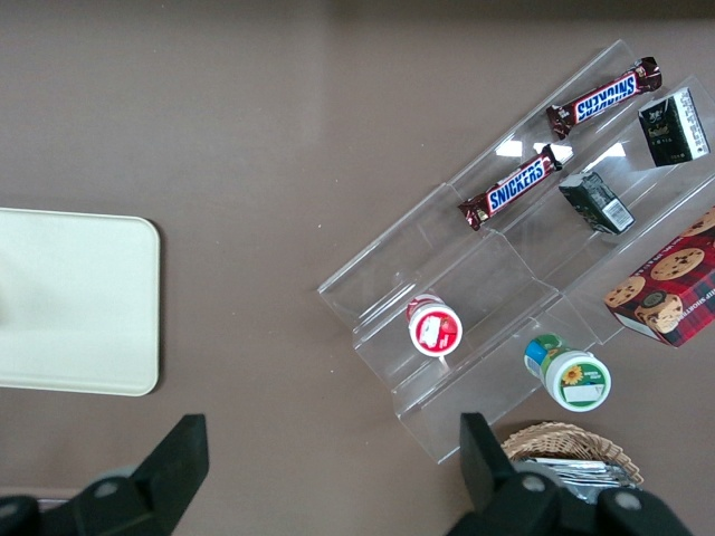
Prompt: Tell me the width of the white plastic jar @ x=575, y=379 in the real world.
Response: 46 mm

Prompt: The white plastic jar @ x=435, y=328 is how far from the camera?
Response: 414 mm

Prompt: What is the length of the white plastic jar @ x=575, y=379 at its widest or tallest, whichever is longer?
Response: 81 mm

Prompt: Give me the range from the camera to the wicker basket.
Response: 592 mm

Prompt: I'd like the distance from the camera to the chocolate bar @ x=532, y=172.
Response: 508 mm

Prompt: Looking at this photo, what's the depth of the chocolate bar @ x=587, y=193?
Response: 485 mm

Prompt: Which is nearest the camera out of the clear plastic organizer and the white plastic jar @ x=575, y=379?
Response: The white plastic jar

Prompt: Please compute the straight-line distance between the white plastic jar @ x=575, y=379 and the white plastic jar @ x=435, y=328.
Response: 124 mm

